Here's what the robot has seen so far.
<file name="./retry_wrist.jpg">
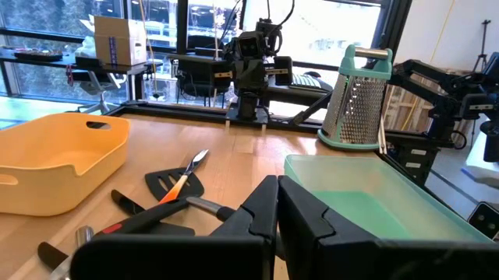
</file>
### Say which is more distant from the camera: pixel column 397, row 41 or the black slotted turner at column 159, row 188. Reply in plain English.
pixel column 397, row 41

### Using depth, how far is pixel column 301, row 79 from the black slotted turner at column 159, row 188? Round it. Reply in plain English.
Roughly 1.0 m in a straight line.

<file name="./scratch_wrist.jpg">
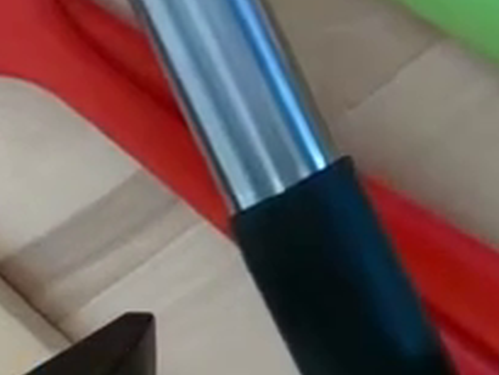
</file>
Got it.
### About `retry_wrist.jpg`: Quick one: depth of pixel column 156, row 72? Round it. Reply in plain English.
I'd estimate 2.7 m.

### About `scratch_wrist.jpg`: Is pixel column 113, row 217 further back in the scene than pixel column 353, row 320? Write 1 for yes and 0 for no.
1

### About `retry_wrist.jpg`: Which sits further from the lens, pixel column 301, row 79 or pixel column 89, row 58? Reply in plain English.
Pixel column 89, row 58, it's more distant.

